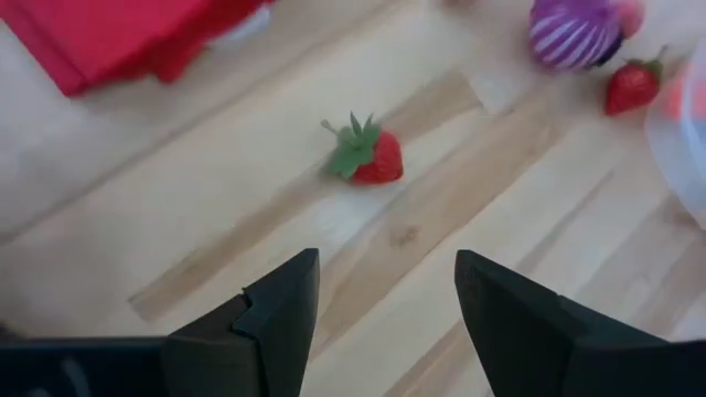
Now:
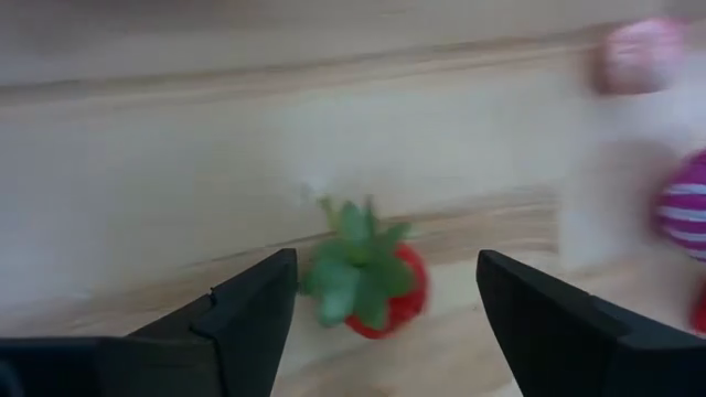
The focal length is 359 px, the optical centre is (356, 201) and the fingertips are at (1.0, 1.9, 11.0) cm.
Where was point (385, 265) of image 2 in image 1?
[370, 145]
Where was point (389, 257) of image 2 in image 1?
[373, 141]
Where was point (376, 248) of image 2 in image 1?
[365, 137]
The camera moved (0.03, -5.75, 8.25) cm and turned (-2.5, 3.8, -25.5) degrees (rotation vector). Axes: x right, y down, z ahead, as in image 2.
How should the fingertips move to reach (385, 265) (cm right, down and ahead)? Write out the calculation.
Match in image 1: (370, 145)
Lens distortion: small
Without the rotation = (370, 145) rotated by (2.5, -3.8, 25.5) degrees = (373, 136)
Parallax in y = 136 − 265 = -129 px
Pixels from centre = 136 − 201 = -65 px
Depth = (focal length × move down − pixels from centre × move ahead) / parallax = (359 × (-5.75) − (-65) × 8.25) / (-129) = (-2064.25 − (-536.25)) / (-129) = -1528 / (-129) = 11.8 cm
Right of the camera = (x − centre x) × depth / focal length = (385 − 356) × 11.8 / 359 = 1.0 cm
Down from the camera = (y − centre y) × depth / focal length = (265 − 201) × 11.8 / 359 = 2.1 cm
Offset = (right, down, depth) − fingertips = (1.0, 2.1, 11.8) − (1.0, 1.9, 11.0) = (0.0, 0.2, 0.8) cm
Would closing now pinch that exact spot? maybe
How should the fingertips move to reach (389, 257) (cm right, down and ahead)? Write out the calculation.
Match in image 1: (373, 141)
Lens distortion: small
Without the rotation = (373, 141) rotated by (2.5, -3.8, 25.5) degrees = (378, 134)
Parallax in y = 134 − 257 = -123 px
Pixels from centre = 134 − 201 = -67 px
Depth = (focal length × move down − pixels from centre × move ahead) / parallax = (359 × (-5.75) − (-67) × 8.25) / (-123) = (-2064.25 − (-552.75)) / (-123) = -1511.5 / (-123) = 12.3 cm
Right of the camera = (x − centre x) × depth / focal length = (389 − 356) × 12.3 / 359 = 1.1 cm
Down from the camera = (y − centre y) × depth / focal length = (257 − 201) × 12.3 / 359 = 1.9 cm
Offset = (right, down, depth) − fingertips = (1.1, 1.9, 12.3) − (1.0, 1.9, 11.0) = (0.1, 0.0, 1.3) cm
Would closing now pinch that exact spot? maybe
